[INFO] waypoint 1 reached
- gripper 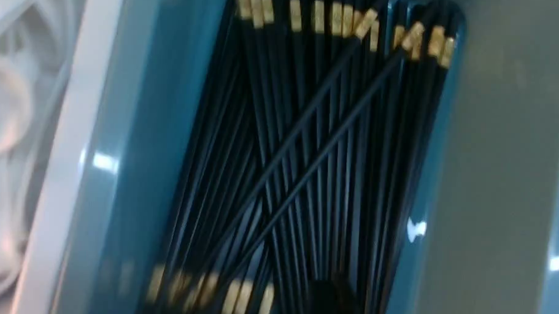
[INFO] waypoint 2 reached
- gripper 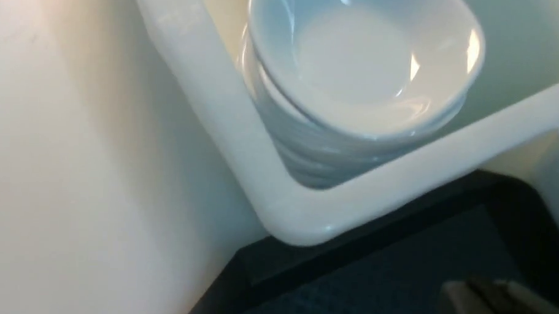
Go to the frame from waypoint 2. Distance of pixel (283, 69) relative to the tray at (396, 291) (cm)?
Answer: Roughly 18.6 centimeters
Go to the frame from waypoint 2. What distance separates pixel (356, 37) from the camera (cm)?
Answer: Roughly 33.9 centimeters
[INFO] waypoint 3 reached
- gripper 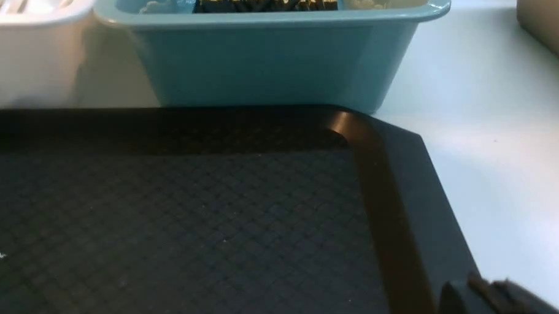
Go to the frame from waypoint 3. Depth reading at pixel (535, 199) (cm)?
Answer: Roughly 37.9 centimeters
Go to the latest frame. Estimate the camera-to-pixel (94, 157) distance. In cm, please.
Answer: Roughly 38.0 centimeters
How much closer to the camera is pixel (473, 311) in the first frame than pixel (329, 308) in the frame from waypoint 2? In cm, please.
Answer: 8.9 centimeters
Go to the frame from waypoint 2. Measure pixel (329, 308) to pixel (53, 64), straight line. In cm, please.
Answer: Roughly 28.2 centimeters
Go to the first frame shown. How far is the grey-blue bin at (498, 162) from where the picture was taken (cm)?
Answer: Roughly 31.3 centimeters
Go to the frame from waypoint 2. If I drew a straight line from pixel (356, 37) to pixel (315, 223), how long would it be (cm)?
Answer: Roughly 12.8 centimeters
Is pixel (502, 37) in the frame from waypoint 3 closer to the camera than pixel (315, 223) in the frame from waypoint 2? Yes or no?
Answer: No
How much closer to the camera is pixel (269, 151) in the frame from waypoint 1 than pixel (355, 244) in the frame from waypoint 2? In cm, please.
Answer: 6.6 centimeters
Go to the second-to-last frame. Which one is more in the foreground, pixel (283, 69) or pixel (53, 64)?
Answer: Pixel (283, 69)
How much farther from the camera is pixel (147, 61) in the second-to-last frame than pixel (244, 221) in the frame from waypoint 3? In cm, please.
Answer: 11.6 centimeters
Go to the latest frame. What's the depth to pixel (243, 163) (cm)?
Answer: Roughly 37.5 centimeters
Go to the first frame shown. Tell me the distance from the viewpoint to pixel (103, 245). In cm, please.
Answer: Roughly 24.3 centimeters
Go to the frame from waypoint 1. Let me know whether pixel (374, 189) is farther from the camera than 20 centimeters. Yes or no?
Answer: Yes
